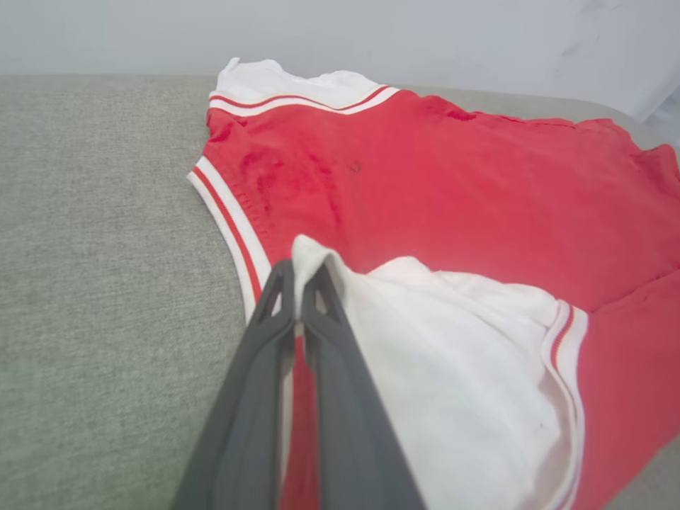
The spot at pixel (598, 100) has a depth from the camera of 807 millimeters.
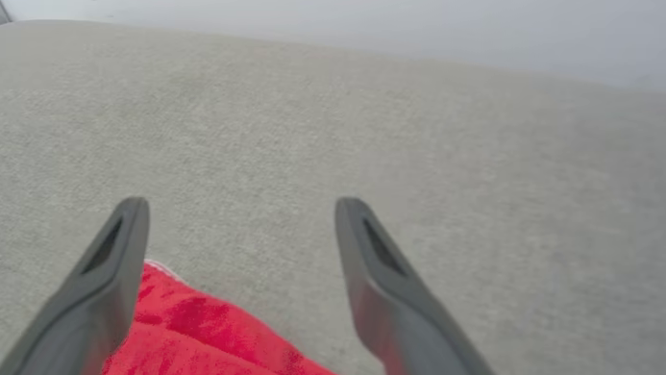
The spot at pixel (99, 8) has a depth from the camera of 746 millimeters.
